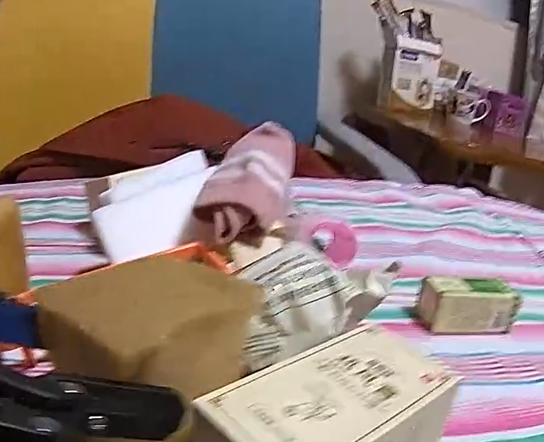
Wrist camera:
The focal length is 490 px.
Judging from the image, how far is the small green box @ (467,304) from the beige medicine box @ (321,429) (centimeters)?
19.9 cm
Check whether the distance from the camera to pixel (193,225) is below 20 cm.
No
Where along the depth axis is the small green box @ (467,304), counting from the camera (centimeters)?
30.9 cm
